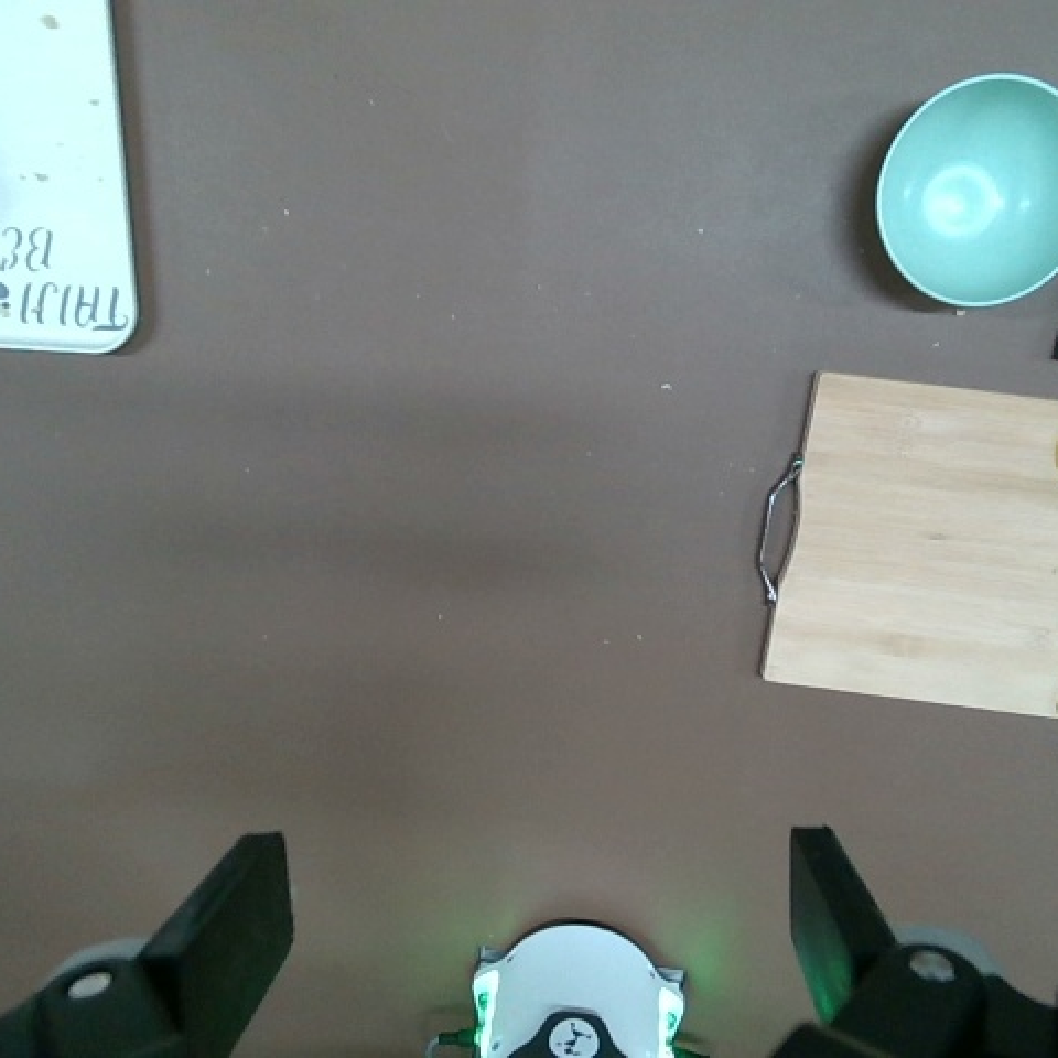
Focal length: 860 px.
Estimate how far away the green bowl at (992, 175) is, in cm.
51.1
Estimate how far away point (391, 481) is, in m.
0.644
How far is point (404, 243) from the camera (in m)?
0.596
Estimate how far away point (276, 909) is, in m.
0.145
